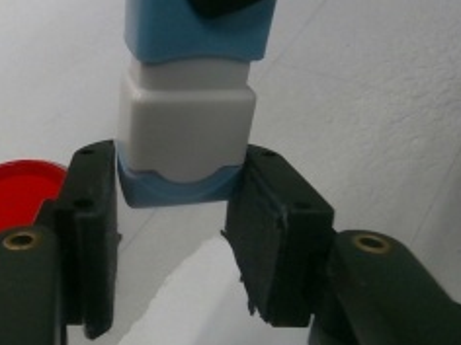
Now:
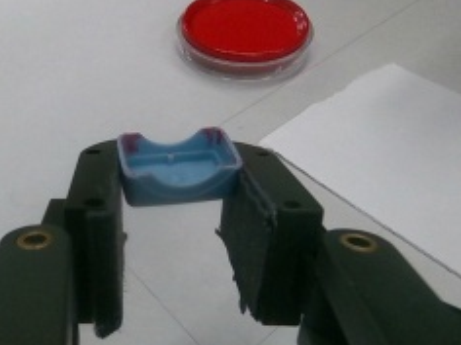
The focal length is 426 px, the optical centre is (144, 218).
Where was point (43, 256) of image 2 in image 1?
on the gripper
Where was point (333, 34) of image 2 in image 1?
hidden
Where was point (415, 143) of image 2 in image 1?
out of view
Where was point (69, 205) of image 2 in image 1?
on the gripper
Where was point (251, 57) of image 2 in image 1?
hidden
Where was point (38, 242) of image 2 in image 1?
on the gripper
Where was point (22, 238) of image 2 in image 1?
on the gripper
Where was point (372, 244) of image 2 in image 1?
on the gripper
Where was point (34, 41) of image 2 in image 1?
out of view
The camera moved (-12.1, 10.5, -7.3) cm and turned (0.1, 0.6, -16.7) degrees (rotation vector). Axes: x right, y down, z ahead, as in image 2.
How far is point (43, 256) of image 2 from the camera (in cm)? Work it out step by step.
Match in image 1: it moves with the camera, so can't triangulate
Depth ~ 7.2 cm
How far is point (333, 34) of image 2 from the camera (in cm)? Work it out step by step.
Match in image 1: hidden, so can't triangulate
Depth ~ 26.7 cm
